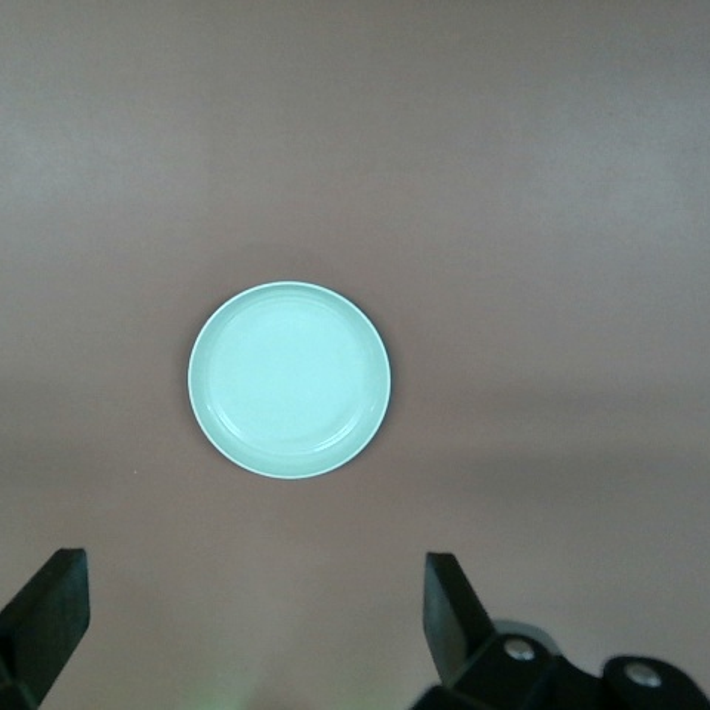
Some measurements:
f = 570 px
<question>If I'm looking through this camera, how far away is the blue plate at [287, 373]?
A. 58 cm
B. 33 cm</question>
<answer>A</answer>
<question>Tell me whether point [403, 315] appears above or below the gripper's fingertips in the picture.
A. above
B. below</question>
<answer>A</answer>
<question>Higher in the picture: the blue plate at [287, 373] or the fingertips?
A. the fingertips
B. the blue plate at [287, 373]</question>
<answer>B</answer>
